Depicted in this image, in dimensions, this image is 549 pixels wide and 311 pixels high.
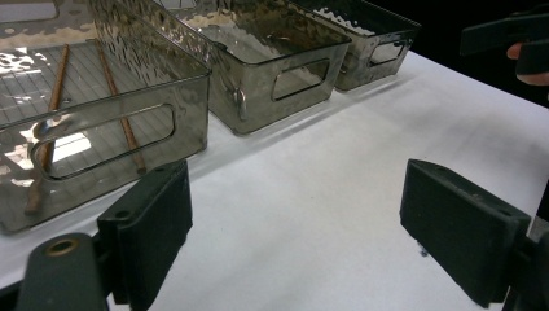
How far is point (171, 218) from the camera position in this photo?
8.5 cm

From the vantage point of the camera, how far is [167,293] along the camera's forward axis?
0.533 feet

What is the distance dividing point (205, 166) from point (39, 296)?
19.5cm

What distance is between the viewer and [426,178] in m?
0.083

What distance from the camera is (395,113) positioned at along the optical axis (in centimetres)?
36.4

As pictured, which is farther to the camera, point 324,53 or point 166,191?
point 324,53

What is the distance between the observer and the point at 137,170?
20.9cm

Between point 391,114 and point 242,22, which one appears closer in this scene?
point 391,114

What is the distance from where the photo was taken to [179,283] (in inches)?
6.61

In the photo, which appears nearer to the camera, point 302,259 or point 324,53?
point 302,259

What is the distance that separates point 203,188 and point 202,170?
0.066 ft

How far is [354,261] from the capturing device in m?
0.198

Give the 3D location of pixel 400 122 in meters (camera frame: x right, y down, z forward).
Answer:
(0.157, -0.042, 0.349)

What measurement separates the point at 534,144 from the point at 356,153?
268mm

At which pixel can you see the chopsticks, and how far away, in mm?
(110, 75), 309 mm

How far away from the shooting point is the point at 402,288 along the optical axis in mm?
189

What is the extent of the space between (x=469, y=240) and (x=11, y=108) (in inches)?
13.47

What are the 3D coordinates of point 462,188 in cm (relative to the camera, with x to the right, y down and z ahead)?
(5.0, 0.9, 7.4)
